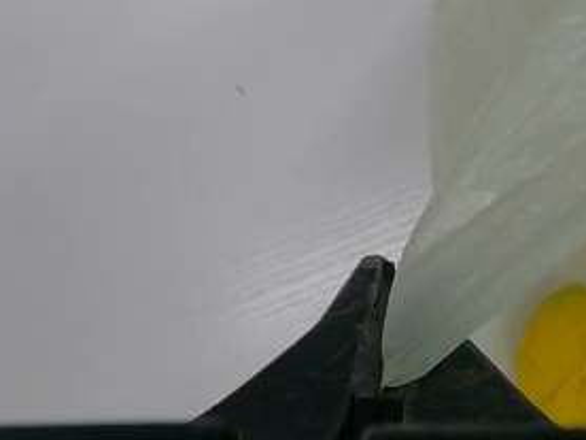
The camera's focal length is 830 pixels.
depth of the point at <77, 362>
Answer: 43.9 cm
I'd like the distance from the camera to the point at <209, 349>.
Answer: 42.1 cm
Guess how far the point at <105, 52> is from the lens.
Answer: 44.6 cm
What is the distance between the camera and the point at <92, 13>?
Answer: 45.0 cm
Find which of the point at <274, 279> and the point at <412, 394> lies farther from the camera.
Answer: the point at <274, 279>
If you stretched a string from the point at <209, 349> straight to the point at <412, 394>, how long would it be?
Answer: 34.1 cm
